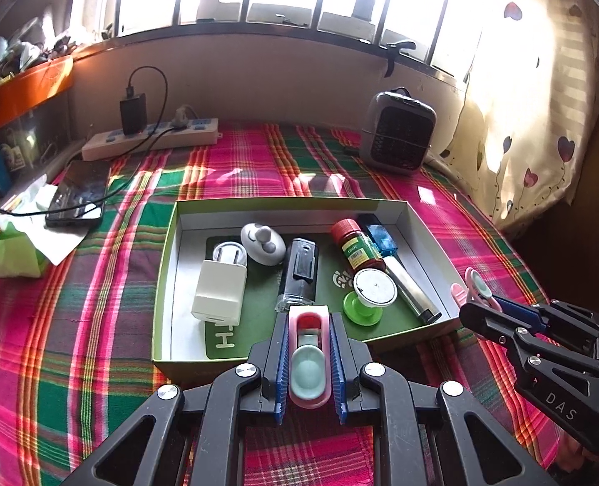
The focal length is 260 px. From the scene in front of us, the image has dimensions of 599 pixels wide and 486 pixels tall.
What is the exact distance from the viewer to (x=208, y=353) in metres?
0.15

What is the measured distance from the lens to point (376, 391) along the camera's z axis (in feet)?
0.22

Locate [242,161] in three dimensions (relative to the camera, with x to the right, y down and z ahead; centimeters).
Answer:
(-8.3, -11.9, 35.3)

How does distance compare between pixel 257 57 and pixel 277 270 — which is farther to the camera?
pixel 257 57

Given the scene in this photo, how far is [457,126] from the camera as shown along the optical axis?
0.49m

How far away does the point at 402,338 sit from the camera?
15.9 cm

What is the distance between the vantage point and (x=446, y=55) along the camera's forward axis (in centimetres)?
44.3

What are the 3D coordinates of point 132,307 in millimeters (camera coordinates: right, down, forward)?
(-133, 49, 167)

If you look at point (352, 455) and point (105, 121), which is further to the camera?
point (105, 121)

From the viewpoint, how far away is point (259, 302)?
191 millimetres

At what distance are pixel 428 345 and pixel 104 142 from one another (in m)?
0.53

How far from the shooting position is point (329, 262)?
234 mm

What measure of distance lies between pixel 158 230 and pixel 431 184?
0.44 metres

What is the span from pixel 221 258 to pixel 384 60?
53.7 centimetres

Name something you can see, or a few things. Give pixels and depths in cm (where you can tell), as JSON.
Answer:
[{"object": "green box", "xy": [162, 299], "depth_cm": 15.0}, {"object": "small grey heater", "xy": [398, 131], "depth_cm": 36.2}, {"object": "green-footed white disc", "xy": [369, 296], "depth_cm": 17.1}, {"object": "curtain", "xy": [535, 117]}, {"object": "black lighter", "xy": [301, 271], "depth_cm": 19.2}, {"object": "red-capped bottle", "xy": [358, 247], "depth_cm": 21.0}]

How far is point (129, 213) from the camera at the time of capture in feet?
0.78

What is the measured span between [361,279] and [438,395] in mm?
124

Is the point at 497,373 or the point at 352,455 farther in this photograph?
the point at 497,373
